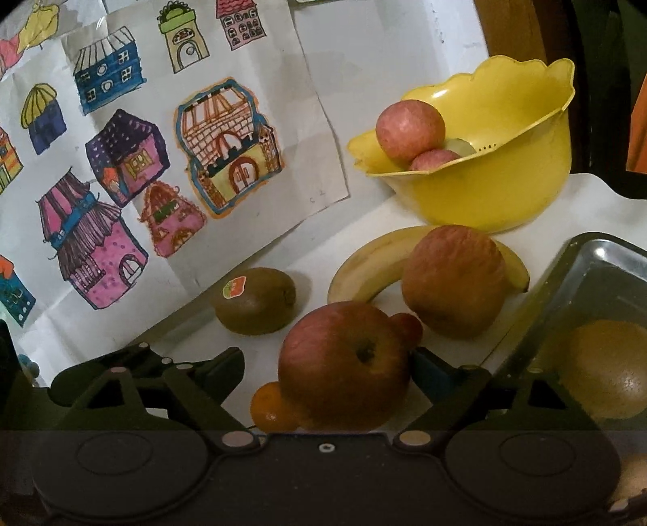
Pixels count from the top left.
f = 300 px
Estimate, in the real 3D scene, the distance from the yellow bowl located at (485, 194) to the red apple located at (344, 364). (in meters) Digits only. 0.143
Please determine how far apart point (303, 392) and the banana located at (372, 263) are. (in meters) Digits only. 0.127
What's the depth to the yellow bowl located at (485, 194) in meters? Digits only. 0.171
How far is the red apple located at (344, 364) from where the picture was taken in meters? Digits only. 0.111
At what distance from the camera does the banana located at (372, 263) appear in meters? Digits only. 0.216
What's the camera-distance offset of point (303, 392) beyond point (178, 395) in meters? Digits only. 0.038
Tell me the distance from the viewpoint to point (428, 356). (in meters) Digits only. 0.116
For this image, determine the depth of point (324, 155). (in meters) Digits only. 0.274
